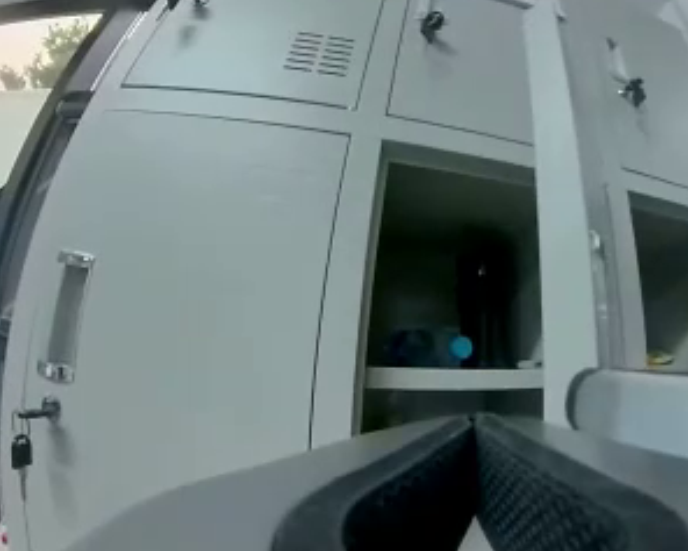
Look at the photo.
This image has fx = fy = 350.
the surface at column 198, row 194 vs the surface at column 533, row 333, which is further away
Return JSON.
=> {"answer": "surface at column 533, row 333"}
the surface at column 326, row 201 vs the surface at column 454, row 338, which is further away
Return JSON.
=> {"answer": "surface at column 454, row 338"}
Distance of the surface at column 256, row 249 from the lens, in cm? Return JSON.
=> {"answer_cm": 30}
